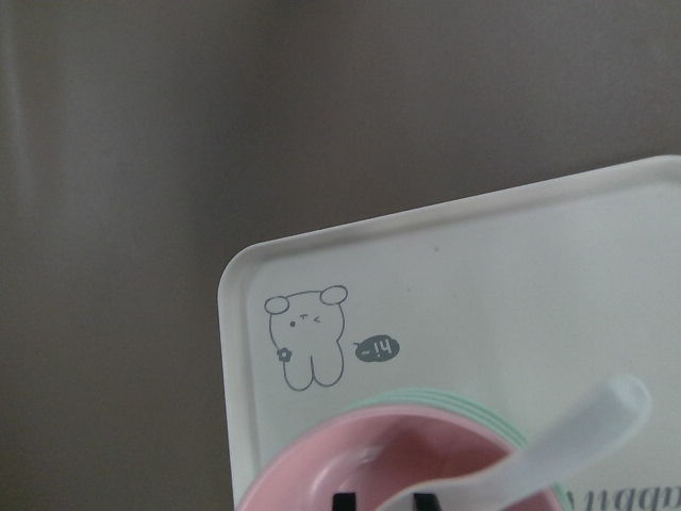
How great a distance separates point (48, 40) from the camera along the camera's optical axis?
1.462 feet

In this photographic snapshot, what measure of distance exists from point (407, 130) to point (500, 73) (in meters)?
0.067

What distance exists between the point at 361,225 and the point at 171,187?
15.7cm

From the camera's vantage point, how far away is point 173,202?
0.373 meters

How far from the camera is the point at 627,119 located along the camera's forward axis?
0.924ft

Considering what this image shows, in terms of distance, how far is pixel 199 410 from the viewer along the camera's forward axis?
1.115 ft

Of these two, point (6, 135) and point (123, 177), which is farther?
point (6, 135)

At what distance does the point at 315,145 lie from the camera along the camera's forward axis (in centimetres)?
34.2

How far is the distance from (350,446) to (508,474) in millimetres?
79

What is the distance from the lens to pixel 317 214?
13.14 inches

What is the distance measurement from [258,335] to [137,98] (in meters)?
0.223

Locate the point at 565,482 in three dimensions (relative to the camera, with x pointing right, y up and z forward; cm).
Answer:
(12.1, -12.4, 26.5)

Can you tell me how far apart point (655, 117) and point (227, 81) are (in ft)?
0.943

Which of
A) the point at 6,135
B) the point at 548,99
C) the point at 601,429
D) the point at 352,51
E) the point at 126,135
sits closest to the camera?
the point at 601,429

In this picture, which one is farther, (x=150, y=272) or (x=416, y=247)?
(x=150, y=272)

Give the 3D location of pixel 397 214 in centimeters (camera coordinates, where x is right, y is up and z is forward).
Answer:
(3.5, 2.5, 31.2)

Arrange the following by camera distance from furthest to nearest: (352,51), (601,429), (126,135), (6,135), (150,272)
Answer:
(6,135)
(126,135)
(150,272)
(352,51)
(601,429)

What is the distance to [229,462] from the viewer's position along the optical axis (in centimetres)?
32.7

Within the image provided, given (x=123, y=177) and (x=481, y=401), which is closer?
(x=481, y=401)

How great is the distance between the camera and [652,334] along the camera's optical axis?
0.860ft

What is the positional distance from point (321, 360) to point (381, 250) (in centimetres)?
8.0

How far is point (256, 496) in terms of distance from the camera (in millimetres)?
216

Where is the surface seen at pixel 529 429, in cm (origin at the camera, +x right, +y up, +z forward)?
(10.4, -9.8, 27.4)
